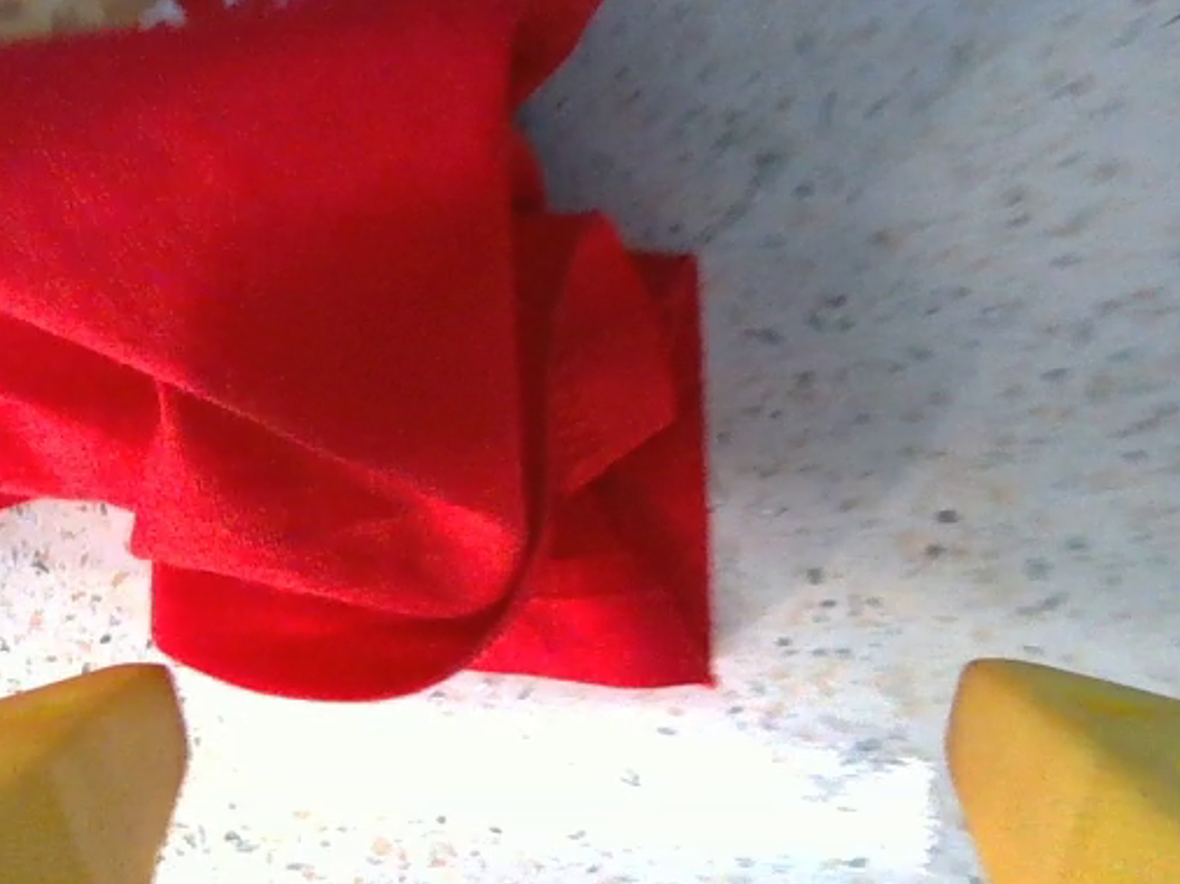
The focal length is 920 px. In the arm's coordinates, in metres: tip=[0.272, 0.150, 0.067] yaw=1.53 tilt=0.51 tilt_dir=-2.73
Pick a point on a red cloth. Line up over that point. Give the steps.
Red cloth: at (234, 276)
Going straight down, the gripper lands at: (639, 594)
Error right in the picture ≈ -0.028 m
Error up in the picture ≈ 0.044 m
Picture right, in the arm's axes = (cos(yaw), sin(yaw)) = (cos(1.53), sin(1.53)) = (0.041, 0.999)
Picture up, in the arm's axes = (-sin(yaw), cos(yaw)) = (-0.999, 0.041)
Move = error right · picture right + error up · picture up = -0.028 · (0.041, 0.999) + 0.044 · (-0.999, 0.041) = (-0.045, -0.026) m
Target = tip + move = (0.272, 0.150) + (-0.045, -0.026) = (0.227, 0.124) m
Length of the move = √((-0.045)² + (-0.026)²) = 0.052 m
Lined up to begin with (within 0.02 m)? 0.052 ≥ 0.02, so no
